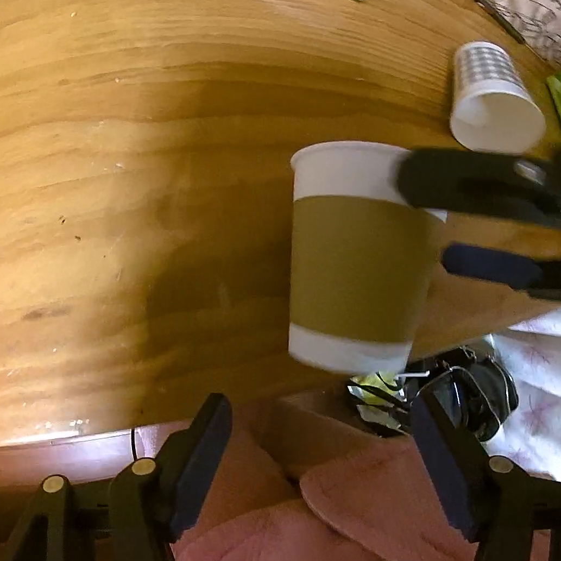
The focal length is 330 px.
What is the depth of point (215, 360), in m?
0.144
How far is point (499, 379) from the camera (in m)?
0.644
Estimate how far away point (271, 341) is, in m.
0.156
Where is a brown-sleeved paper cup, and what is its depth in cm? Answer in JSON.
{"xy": [355, 261], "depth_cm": 10.7}
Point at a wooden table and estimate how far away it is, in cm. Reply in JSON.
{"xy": [100, 196], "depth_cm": 11.6}
